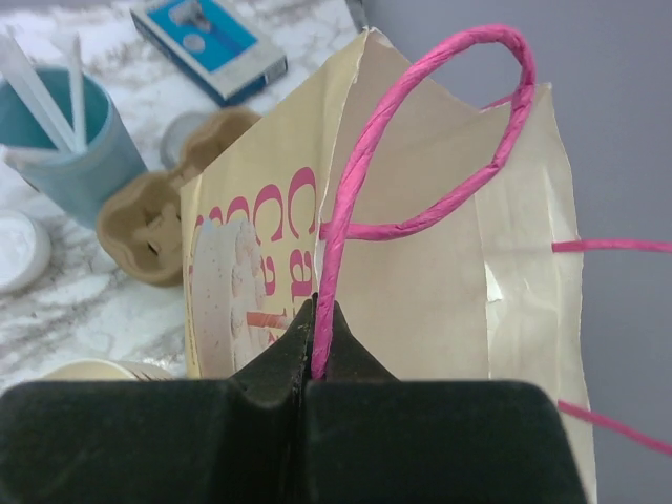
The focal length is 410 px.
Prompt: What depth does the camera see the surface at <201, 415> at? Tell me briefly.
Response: 1.3 in.

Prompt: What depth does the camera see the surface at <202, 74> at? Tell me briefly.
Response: 21.3 in.

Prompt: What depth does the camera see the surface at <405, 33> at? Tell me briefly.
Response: 23.6 in.

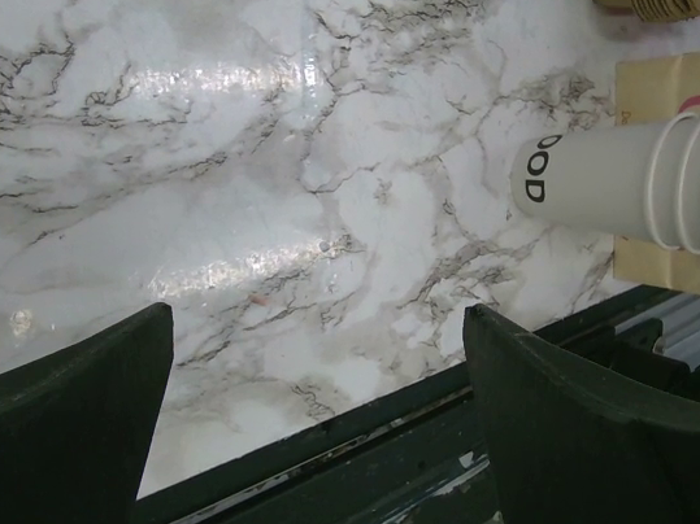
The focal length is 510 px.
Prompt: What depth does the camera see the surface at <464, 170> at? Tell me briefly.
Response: 14.5 in.

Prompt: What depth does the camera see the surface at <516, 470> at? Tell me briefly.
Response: 4.3 in.

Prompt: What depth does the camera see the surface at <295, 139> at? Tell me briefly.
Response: 11.2 in.

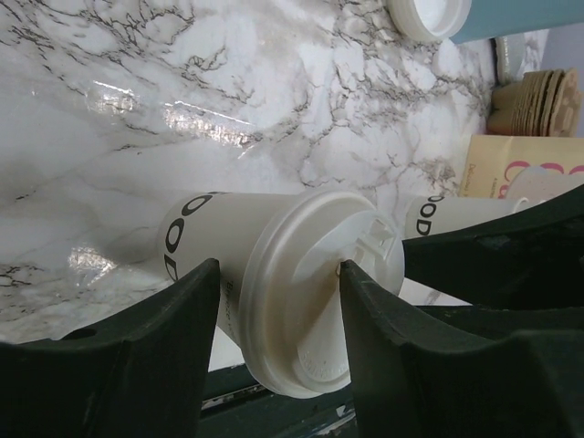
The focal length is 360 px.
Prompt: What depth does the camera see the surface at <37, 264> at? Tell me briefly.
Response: 6.7 in.

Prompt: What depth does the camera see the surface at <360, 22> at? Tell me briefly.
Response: 11.9 in.

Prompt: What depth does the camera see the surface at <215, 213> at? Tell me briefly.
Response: 7.0 in.

